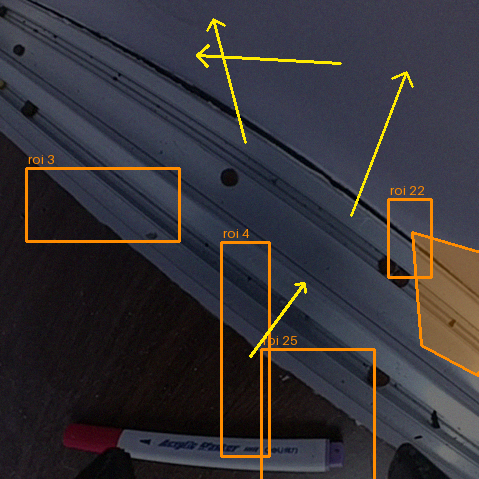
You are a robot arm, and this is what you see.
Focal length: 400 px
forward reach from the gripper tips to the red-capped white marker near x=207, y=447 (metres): 0.039
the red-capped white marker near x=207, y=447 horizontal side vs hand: left
